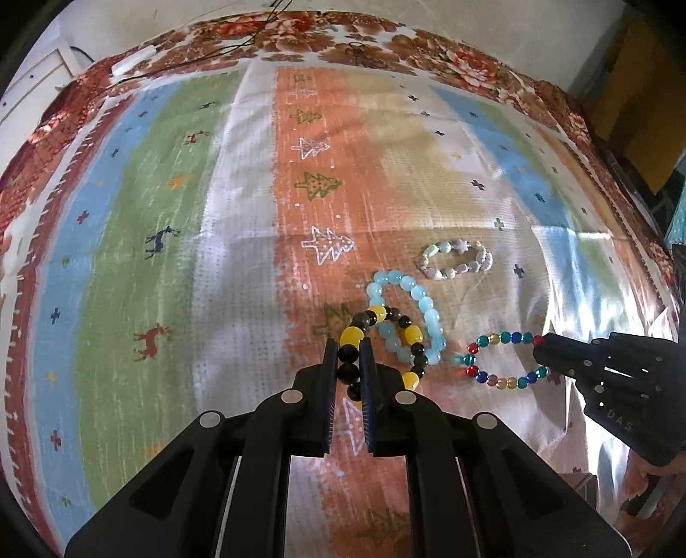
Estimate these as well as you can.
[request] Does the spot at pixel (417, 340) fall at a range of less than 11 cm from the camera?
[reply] no
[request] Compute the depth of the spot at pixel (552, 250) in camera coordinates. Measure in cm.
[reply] 25.7 cm
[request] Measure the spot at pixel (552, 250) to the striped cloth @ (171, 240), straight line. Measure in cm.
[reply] 41.0 cm
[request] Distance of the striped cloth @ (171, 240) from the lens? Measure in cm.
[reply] 18.1 cm
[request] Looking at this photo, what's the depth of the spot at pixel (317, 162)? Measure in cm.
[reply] 25.1 cm
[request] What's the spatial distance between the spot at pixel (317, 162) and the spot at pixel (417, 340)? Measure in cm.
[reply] 19.7 cm
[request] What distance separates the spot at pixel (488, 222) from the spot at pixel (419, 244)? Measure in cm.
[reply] 10.1 cm
